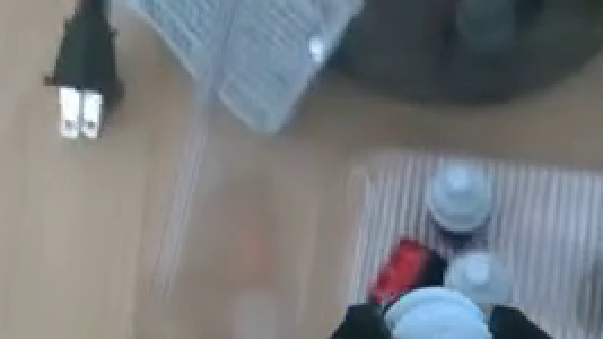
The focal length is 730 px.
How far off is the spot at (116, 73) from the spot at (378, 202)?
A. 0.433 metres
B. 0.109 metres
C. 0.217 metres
B. 0.109 metres

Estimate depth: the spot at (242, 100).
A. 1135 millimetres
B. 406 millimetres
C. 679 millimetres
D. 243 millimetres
D. 243 millimetres

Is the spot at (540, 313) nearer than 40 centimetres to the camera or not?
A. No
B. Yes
B. Yes

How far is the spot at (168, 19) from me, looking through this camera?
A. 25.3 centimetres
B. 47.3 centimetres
A. 25.3 centimetres

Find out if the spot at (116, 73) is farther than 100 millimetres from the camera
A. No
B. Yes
B. Yes

